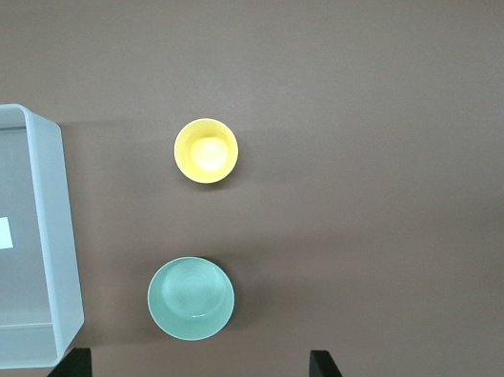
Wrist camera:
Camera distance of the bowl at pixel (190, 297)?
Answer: 21.9 inches
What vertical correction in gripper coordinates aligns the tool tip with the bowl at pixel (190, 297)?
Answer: 3.7 inches down
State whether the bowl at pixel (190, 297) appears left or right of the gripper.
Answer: Left
